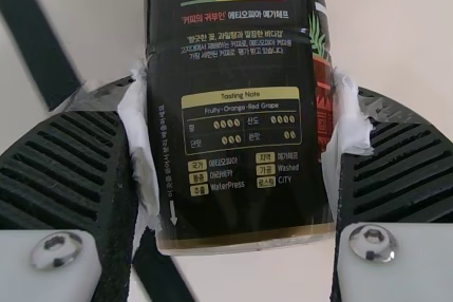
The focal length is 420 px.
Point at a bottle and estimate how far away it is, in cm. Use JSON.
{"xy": [240, 71], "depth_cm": 10.5}
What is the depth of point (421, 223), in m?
0.074
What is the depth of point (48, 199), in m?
0.079
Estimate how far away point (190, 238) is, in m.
0.101
